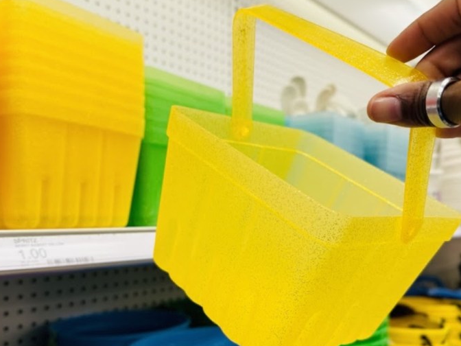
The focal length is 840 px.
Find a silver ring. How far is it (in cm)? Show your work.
Location: (437, 103)
Edge pixels: (438, 128), (439, 80)
Size in pixels = sqrt((439 - 438)^2 + (128 - 80)^2) = 48 px
Physical size: about 2.6 cm
Depth = focal length * physical size / size in pixels = 840 * 2.6 / 48 = 45.5 cm
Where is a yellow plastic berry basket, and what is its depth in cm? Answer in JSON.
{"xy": [291, 214], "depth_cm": 46.2}
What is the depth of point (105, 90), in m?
0.571
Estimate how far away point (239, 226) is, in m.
0.489
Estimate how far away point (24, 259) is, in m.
0.496
